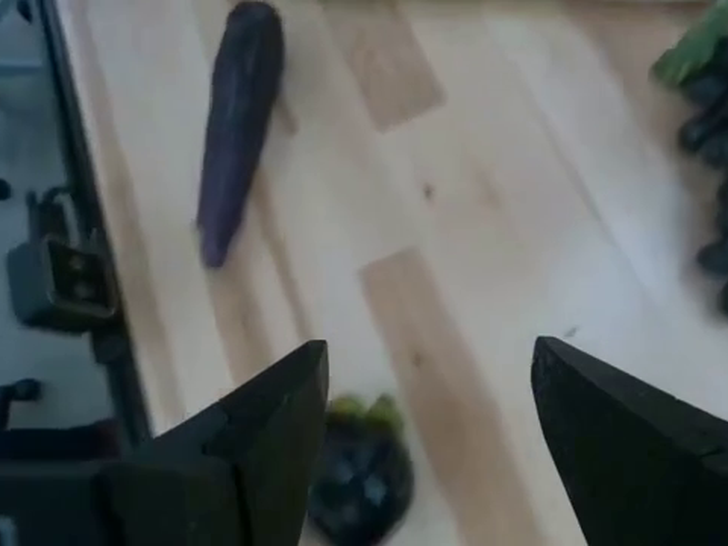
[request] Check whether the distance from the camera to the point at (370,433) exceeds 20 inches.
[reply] No.
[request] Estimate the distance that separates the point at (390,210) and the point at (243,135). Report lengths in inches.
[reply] 3.8 inches.
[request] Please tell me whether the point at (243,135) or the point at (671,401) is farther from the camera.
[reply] The point at (243,135).
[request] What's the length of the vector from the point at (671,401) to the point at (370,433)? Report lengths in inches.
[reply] 6.2 inches.
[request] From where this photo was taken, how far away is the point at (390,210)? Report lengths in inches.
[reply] 11.2 inches.
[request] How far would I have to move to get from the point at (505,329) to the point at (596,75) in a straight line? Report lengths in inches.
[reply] 6.2 inches.
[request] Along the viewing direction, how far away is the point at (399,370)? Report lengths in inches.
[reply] 10.3 inches.
